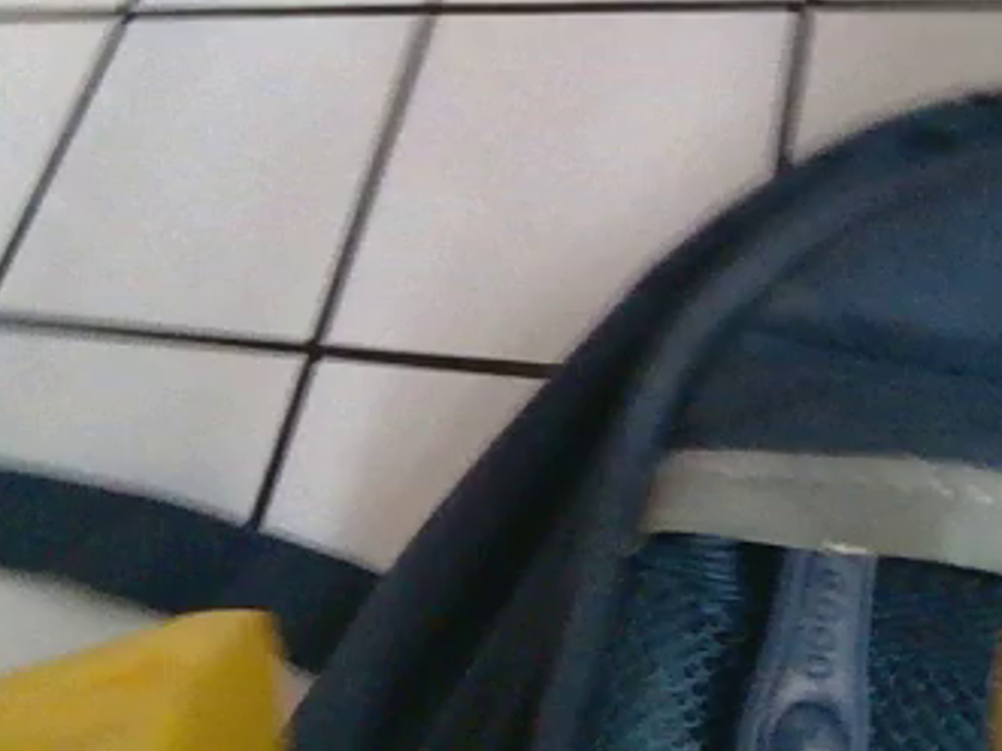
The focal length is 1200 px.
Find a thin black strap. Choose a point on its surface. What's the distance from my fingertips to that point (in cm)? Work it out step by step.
Where the fingertips would meet: pixel (636, 685), depth ≈ 9.4 cm
Thin black strap: pixel (161, 558), depth ≈ 25.6 cm
Ahead = object depth - fingertip depth = 25.6 - 9.4 = 16.2 cm
Right of the fingertips ≈ -9.9 cm
Down from the fingertips ≈ 3.2 cm
Straight-line distance = √(ahead² + right² + down²) = √(16.2² + (-9.9)² + 3.2²) = 19.3 cm
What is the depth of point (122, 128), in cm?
32.7
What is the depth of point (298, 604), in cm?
24.2
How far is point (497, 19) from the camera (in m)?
0.312
